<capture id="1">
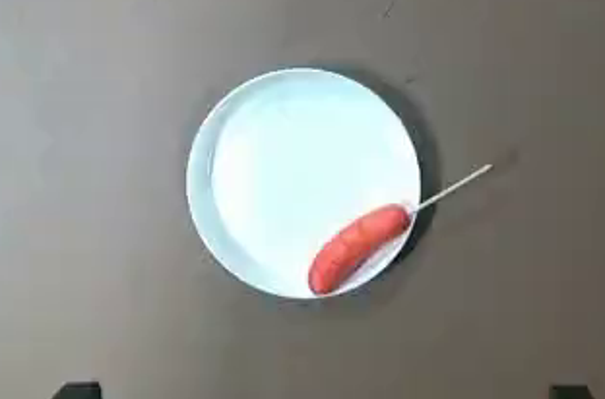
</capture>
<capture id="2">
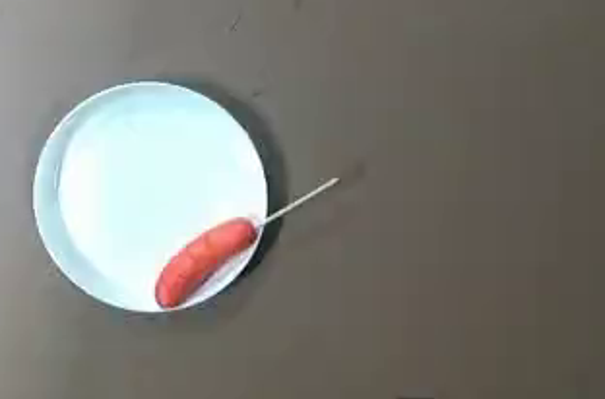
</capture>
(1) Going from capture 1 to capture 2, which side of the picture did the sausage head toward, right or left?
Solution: left
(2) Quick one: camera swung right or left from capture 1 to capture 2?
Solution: right
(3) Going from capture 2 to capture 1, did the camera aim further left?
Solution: yes
